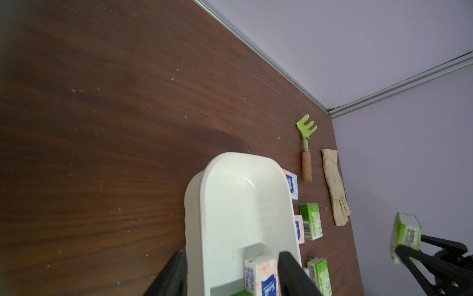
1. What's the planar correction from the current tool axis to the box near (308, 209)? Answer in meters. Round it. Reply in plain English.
The alignment correction needed for the box near (308, 209) in the tool frame is 0.16 metres to the right and 0.18 metres down.
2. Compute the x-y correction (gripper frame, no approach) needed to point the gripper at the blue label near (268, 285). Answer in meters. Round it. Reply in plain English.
In gripper coordinates, pointing the fingers straight at the blue label near (268, 285) calls for a shift of 0.05 metres to the right and 0.17 metres down.
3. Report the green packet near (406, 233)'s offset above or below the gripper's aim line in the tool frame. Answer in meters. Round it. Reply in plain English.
The TCP, moving up or down in the end effector's frame to center on the green packet near (406, 233), needs to go 0.14 metres down.
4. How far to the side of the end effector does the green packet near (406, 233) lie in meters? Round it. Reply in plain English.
The horizontal offset in the image from the tool tip to the green packet near (406, 233) is 0.28 metres to the right.
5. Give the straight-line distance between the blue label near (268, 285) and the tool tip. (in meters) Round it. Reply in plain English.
Measured at the fingertips, my distance to the blue label near (268, 285) is 0.19 metres.
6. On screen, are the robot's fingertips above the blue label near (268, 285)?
Yes.
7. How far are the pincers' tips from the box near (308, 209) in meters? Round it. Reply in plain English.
The Euclidean distance from the gripper fingertips to the box near (308, 209) is 0.34 metres.
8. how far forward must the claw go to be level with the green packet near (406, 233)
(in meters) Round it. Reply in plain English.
Measured along the approach axis, the fingertips are short of the green packet near (406, 233) by 0.13 metres.
